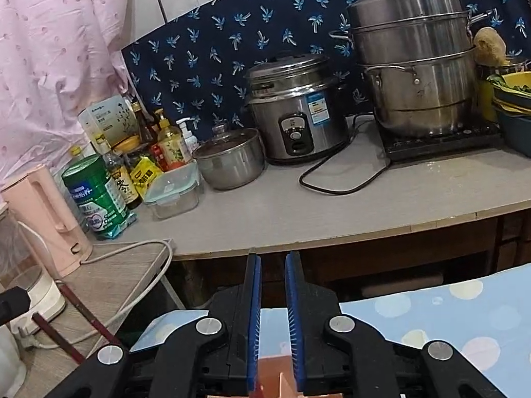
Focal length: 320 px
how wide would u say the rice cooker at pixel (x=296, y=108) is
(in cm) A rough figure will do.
I'd put it at 23 centimetres.
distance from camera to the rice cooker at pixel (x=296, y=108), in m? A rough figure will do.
0.75 metres or so.
